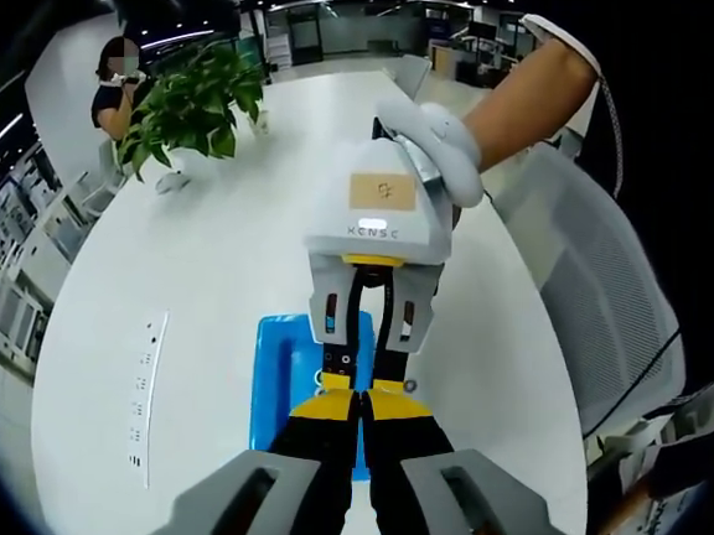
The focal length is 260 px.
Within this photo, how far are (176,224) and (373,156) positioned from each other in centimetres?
55.3

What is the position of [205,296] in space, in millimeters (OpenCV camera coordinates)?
(-233, 44, 352)

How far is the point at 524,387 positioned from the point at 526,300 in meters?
0.126

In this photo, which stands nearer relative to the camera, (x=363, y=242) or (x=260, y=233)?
(x=363, y=242)

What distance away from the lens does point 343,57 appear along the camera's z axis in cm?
497.7

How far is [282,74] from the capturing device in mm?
4391

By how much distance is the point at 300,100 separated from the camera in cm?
94.0

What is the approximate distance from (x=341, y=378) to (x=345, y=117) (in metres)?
0.811

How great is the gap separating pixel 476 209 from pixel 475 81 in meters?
5.042

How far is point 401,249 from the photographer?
0.098m

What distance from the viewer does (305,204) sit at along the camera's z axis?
464 millimetres

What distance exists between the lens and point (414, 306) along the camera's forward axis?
0.531 feet

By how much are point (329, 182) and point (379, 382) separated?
0.430ft

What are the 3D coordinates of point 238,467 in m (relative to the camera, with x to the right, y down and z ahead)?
(-0.030, 0.050, 0.046)

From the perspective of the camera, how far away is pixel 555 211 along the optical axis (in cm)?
33.3

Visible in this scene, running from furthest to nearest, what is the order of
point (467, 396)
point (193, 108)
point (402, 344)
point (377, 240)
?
1. point (193, 108)
2. point (467, 396)
3. point (402, 344)
4. point (377, 240)

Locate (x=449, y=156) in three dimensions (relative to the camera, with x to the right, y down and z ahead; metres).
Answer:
(0.036, -0.044, 0.092)

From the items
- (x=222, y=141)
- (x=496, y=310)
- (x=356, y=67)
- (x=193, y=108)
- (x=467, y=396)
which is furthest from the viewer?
(x=356, y=67)

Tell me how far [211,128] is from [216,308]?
0.387 meters

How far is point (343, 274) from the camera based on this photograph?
16.4cm

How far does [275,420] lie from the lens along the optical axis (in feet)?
0.778

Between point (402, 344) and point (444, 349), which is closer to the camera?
point (402, 344)

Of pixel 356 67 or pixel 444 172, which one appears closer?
pixel 444 172
